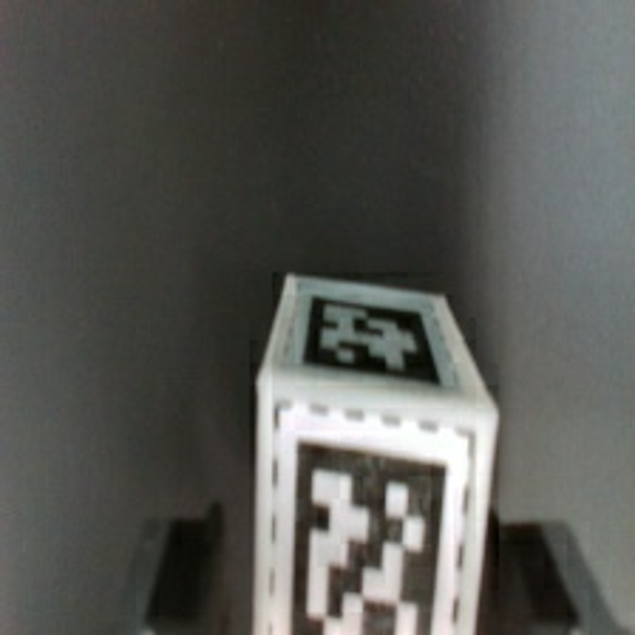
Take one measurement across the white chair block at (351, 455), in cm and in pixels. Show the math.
Real size ≈ 3.1 cm
Endpoints: (255, 454), (490, 457)
Apparent size = √((490 − 255)² + (457 − 454)²) = 235 px
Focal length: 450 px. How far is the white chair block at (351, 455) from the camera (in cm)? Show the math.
Depth = focal length × real size ÷ apparent size = 450 × 3.1 ÷ 235 = 5.9 cm
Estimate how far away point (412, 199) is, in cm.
8.4
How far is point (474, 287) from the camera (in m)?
0.09
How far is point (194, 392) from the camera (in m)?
0.09
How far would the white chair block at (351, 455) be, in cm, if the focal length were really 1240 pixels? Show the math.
Depth = focal length × real size ÷ apparent size = 1240 × 3.1 ÷ 235 = 16.4 cm
